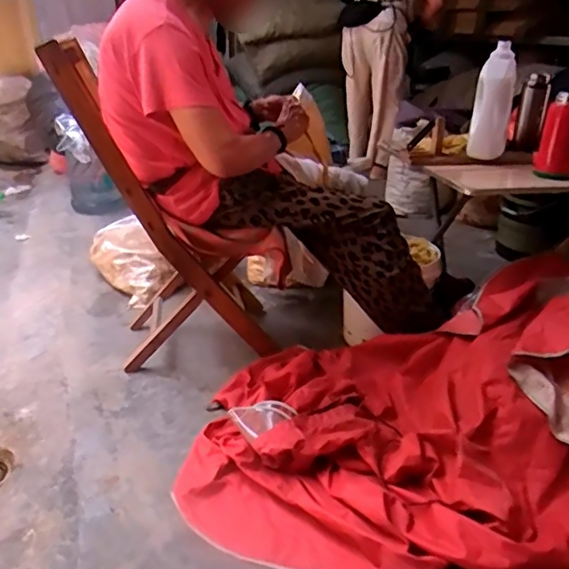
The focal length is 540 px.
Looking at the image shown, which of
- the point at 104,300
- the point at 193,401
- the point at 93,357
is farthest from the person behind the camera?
the point at 104,300

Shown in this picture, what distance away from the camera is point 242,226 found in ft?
3.809

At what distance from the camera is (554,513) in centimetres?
92.3

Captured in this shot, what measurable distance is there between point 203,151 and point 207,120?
2.56 inches

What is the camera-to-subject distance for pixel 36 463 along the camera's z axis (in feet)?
3.607

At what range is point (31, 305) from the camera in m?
1.676

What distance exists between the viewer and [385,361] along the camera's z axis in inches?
47.89

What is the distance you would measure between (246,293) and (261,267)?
193 millimetres

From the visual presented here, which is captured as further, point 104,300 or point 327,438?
point 104,300

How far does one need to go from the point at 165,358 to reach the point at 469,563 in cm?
83.0

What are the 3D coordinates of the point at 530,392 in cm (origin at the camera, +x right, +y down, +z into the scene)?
(46.7, 20.6, 102.8)

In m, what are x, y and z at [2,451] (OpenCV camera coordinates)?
(-0.609, 0.361, 1.168)

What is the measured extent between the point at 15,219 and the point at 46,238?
35.9 cm

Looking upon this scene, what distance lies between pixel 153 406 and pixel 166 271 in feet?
1.802

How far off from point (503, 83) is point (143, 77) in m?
0.776

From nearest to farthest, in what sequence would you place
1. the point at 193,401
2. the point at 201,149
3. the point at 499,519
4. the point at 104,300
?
the point at 499,519 < the point at 201,149 < the point at 193,401 < the point at 104,300

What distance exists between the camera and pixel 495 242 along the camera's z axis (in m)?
2.023

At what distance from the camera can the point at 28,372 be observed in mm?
1377

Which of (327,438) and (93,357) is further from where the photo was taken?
(93,357)

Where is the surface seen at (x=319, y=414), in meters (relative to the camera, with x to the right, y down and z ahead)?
(0.071, 0.260, 1.080)

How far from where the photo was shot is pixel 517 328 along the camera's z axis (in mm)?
1118

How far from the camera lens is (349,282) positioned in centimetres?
125.5

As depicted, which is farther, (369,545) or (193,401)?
(193,401)
